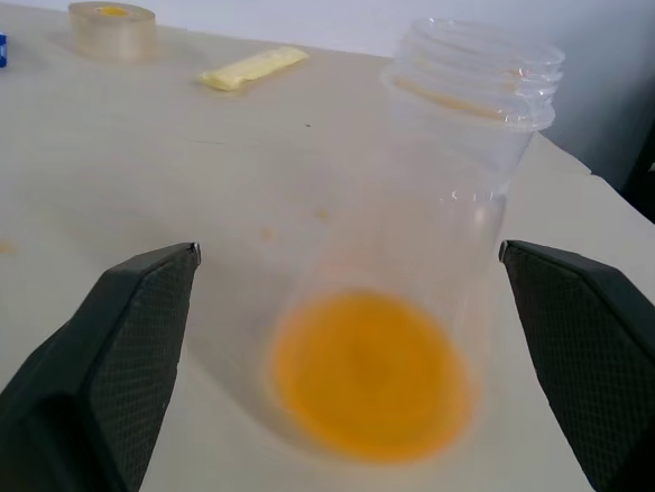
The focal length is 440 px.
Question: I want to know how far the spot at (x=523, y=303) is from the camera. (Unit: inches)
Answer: 3.7 inches

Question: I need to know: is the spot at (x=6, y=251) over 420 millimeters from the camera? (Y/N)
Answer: N

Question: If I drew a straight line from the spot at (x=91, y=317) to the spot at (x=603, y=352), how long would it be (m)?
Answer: 0.078 meters

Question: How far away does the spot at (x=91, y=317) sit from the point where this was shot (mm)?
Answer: 65 millimeters

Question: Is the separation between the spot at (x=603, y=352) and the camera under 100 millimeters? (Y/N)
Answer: Y

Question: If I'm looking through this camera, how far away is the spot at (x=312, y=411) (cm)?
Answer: 18.0 centimeters

